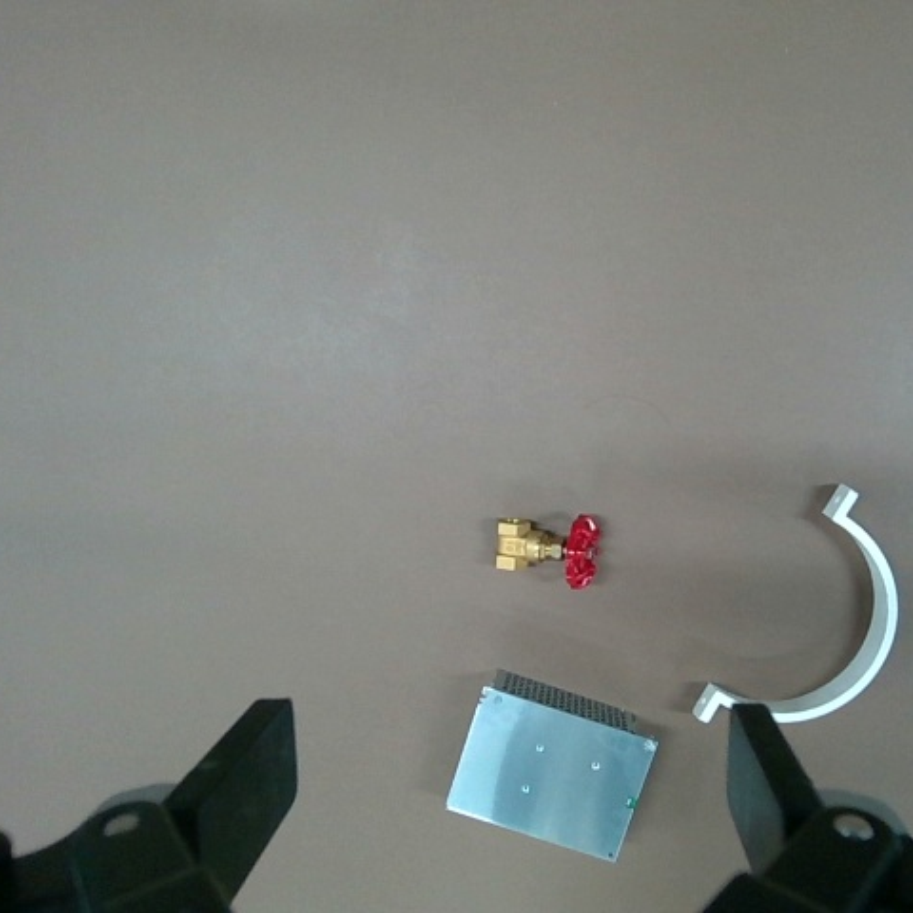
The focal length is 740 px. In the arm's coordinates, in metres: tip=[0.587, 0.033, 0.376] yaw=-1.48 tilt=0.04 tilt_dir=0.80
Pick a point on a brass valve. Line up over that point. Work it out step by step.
Brass valve: pixel (546, 548)
Where the gripper would land: (558, 518)
Error right in the image: about -0.008 m
Error up in the image: about -0.017 m
Image right, in the arm's axes = (cos(yaw), sin(yaw)) = (cos(-1.48), sin(-1.48)) = (0.091, -0.996)
Image up, in the arm's axes = (-sin(yaw), cos(yaw)) = (0.996, 0.091)
Move = error right * image right + error up * image up = -0.008 * (0.091, -0.996) + (-0.017) * (0.996, 0.091) = (-0.018, 0.006) m
New position = tip + move = (0.587, 0.033) + (-0.018, 0.006) = (0.569, 0.039) m
Distance to move = sqrt((-0.018)^2 + 0.006^2) = 0.019 m
Lined up already (within 0.02 m)? 0.019 < 0.02, so yes
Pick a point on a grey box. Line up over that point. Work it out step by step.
Grey box: pixel (552, 767)
Where the gripper would land: (558, 518)
Error right in the image: about -0.007 m
Error up in the image: about -0.174 m
Image right, in the arm's axes = (cos(yaw), sin(yaw)) = (cos(-1.48), sin(-1.48)) = (0.091, -0.996)
Image up, in the arm's axes = (-sin(yaw), cos(yaw)) = (0.996, 0.091)
Move = error right * image right + error up * image up = -0.007 * (0.091, -0.996) + (-0.174) * (0.996, 0.091) = (-0.174, -0.009) m
New position = tip + move = (0.587, 0.033) + (-0.174, -0.009) = (0.413, 0.024) m
Distance to move = sqrt((-0.174)^2 + (-0.009)^2) = 0.174 m
Lined up already (within 0.02 m)? 0.174 >= 0.02, so no
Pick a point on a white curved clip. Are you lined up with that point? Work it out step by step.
White curved clip: pixel (885, 605)
Where the gripper would land: (558, 518)
Error right in the image: about 0.232 m
Error up in the image: about -0.064 m
Image right, in the arm's axes = (cos(yaw), sin(yaw)) = (cos(-1.48), sin(-1.48)) = (0.091, -0.996)
Image up, in the arm's axes = (-sin(yaw), cos(yaw)) = (0.996, 0.091)
Move = error right * image right + error up * image up = 0.232 * (0.091, -0.996) + (-0.064) * (0.996, 0.091) = (-0.043, -0.237) m
New position = tip + move = (0.587, 0.033) + (-0.043, -0.237) = (0.544, -0.204) m
Distance to move = sqrt((-0.043)^2 + (-0.237)^2) = 0.241 m
Lined up (within 0.02 m)? 0.241 >= 0.02, so no
